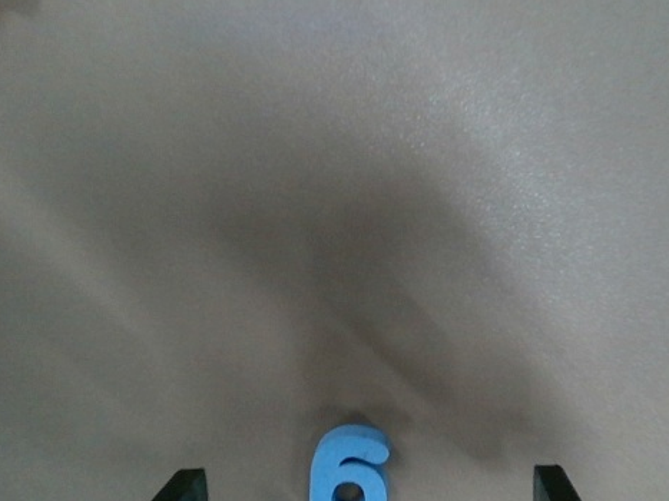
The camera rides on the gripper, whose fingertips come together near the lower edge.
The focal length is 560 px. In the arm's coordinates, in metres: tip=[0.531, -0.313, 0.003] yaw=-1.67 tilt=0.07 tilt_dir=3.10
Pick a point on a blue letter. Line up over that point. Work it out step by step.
Blue letter: at (350, 455)
Spot straight below the gripper: (372, 470)
Gap right in the image ≈ -0.006 m
Gap up in the image ≈ 0.004 m
Image right, in the arm's axes = (cos(yaw), sin(yaw)) = (cos(-1.67), sin(-1.67)) = (-0.099, -0.995)
Image up, in the arm's axes = (-sin(yaw), cos(yaw)) = (0.995, -0.099)
Move = gap right * image right + gap up * image up = -0.006 * (-0.099, -0.995) + 0.004 * (0.995, -0.099) = (0.005, 0.006) m
Goal = tip + move = (0.531, -0.313) + (0.005, 0.006) = (0.536, -0.307) m
Distance to move = sqrt(0.005^2 + 0.006^2) = 0.008 m
Already lined up (within 0.02 m)? 0.008 < 0.02, so yes
